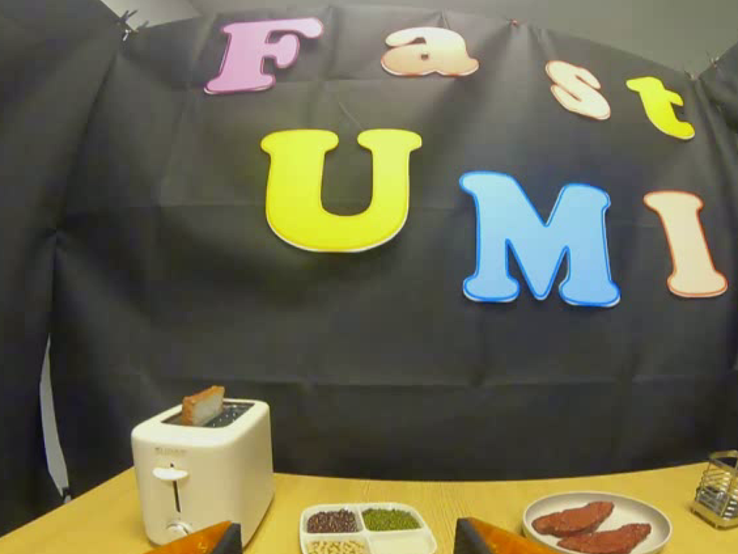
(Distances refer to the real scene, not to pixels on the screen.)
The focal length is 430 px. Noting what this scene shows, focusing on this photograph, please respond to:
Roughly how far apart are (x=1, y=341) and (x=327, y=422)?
65.6 centimetres

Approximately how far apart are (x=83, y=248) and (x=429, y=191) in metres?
0.72

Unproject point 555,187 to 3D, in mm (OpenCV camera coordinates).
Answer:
(388, -231, 834)

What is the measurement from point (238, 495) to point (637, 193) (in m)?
1.01

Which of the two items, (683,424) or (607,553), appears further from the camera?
(683,424)

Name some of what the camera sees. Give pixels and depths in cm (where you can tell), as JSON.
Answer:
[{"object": "wire holder", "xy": [728, 487]}, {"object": "white toaster", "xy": [202, 470], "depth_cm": 33.9}]

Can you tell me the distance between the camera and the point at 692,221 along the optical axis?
0.81m

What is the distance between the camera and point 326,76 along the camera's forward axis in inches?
35.42

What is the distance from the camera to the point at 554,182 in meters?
0.84

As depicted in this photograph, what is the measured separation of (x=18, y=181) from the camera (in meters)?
0.63

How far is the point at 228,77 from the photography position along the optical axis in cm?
89.6

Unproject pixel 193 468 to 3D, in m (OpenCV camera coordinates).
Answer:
(-0.166, 0.198, 0.338)

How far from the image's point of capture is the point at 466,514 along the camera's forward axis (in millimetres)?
465

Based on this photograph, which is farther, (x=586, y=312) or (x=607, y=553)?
(x=586, y=312)

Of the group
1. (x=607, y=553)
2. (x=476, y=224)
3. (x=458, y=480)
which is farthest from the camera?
(x=476, y=224)

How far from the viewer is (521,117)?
881mm

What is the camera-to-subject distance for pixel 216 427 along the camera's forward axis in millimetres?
383

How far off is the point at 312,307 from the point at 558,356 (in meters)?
0.47
